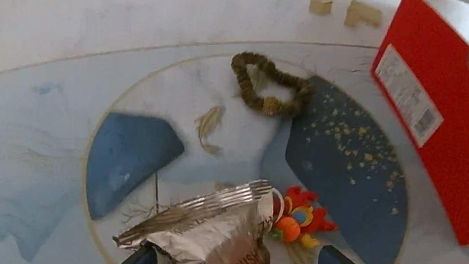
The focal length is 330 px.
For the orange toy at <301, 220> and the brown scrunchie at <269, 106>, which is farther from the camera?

The brown scrunchie is further away.

